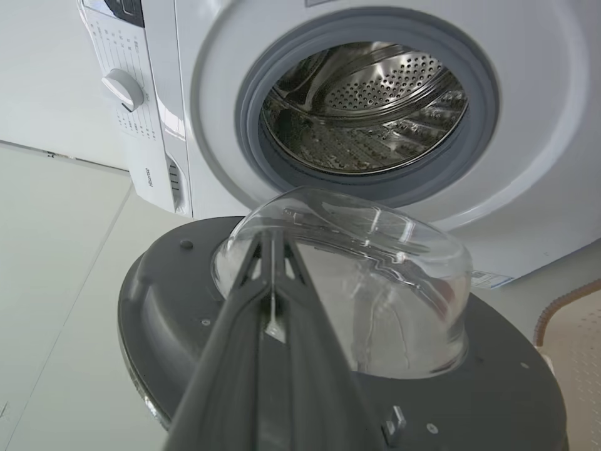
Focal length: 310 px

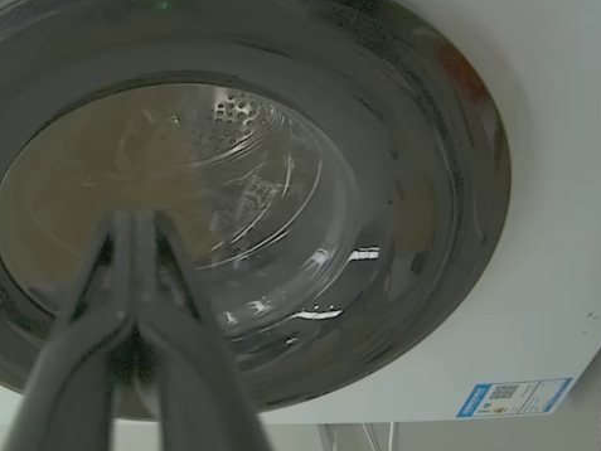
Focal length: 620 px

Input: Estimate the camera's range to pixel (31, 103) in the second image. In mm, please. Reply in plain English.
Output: Judging by eye, pixel (31, 103) in the second image is 375 mm from the camera.
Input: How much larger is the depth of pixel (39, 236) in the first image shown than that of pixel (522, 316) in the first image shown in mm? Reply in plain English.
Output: Along the depth axis, pixel (39, 236) in the first image shown lies beyond pixel (522, 316) in the first image shown by 448 mm.
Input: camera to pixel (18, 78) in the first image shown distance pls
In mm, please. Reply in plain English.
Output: Measured from the camera, pixel (18, 78) in the first image shown is 1031 mm away.
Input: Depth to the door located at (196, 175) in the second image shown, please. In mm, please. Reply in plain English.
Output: Along the camera's viewing axis, the door located at (196, 175) in the second image shown is 541 mm out.
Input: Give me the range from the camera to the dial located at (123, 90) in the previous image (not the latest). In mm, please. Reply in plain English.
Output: The dial located at (123, 90) in the previous image (not the latest) has a depth from the camera of 380 mm.
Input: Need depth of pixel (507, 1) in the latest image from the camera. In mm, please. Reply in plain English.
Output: Pixel (507, 1) in the latest image sits 448 mm from the camera.
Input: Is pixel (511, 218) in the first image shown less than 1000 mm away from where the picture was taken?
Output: yes
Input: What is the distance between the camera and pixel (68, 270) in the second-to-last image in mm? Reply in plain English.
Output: The depth of pixel (68, 270) in the second-to-last image is 1102 mm.
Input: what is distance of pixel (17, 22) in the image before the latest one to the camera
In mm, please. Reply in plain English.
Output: The distance from the camera to pixel (17, 22) in the image before the latest one comes out to 857 mm.
